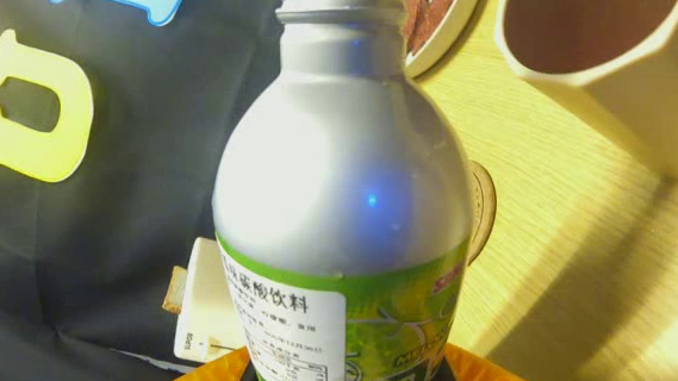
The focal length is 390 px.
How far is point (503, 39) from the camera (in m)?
0.111
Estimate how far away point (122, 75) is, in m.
0.568
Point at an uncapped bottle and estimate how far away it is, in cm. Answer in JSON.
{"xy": [344, 204], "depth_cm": 7.0}
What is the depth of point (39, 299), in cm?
67.4
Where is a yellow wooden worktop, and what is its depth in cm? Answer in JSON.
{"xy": [647, 287], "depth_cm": 14.5}
